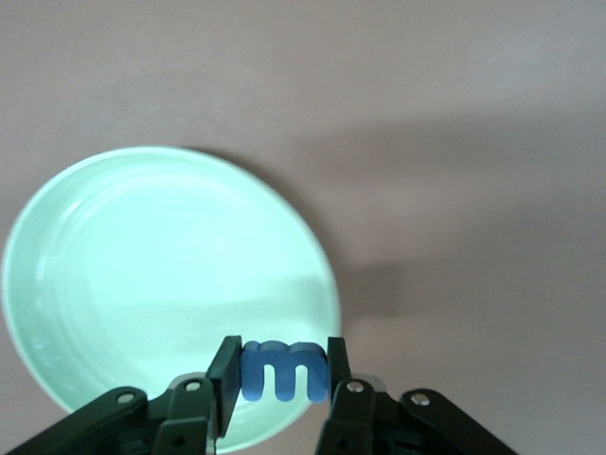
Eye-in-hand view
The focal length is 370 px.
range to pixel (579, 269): 22.0cm
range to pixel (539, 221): 21.4cm
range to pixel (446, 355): 23.9cm
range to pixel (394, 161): 21.0cm
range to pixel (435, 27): 19.2cm
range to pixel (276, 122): 20.8cm
